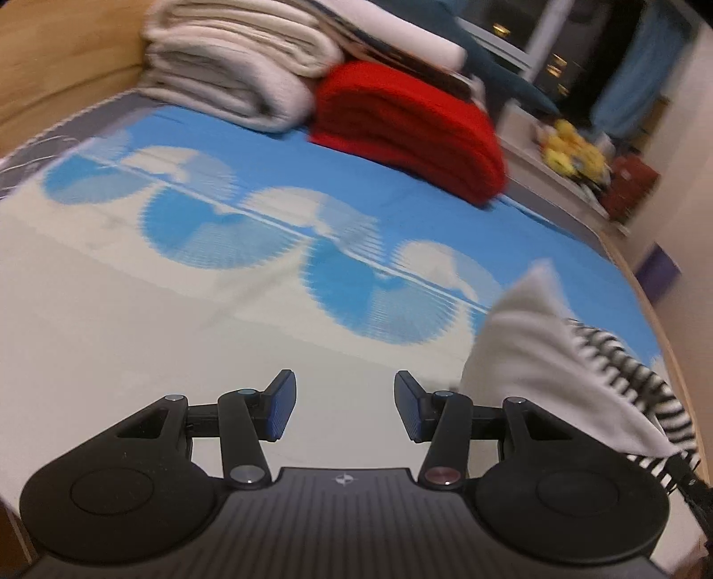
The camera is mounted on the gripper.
Prompt: Depth to the point at (429,26), please.
Response: Roughly 0.71 m from the viewpoint.

Prompt: what depth is the point at (563,128) at
Response: Maybe 1.22 m.

Prompt: Would the point at (559,138) be more than 0.5 m from the camera in this shot? Write 1 for yes and 0 for no.
Response: 1

Prompt: I need to know: is the point at (587,264) over 2.3 m from the camera? Write 1 for yes and 0 for no.
Response: 0

Prompt: Estimate how far from the lens the point at (437,455) is.
Response: Maybe 0.07 m.

Prompt: How far do you reckon the point at (424,169) is from the point at (563,128)?
Response: Roughly 1.04 m in a straight line.

Prompt: Let me know the depth of the point at (424,169).
Response: Looks like 0.86 m.

Prompt: Tell me how far into the scene the point at (194,268) sits, measured from the camera.
Response: 0.44 m, roughly.

